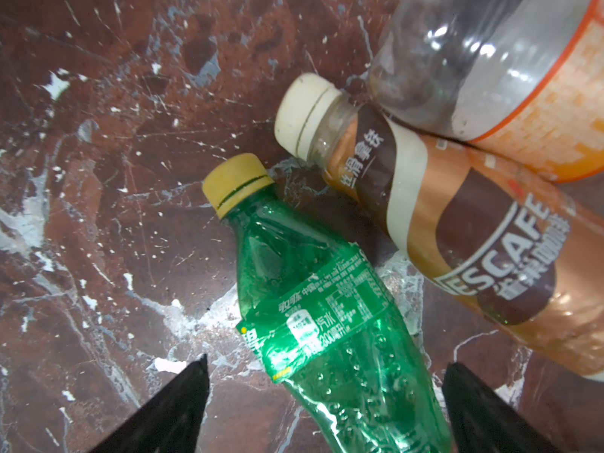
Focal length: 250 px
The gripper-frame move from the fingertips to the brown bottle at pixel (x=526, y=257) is 6.8cm to the right, 4.1cm up and 1.0cm forward.
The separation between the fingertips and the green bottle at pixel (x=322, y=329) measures 2.0cm.
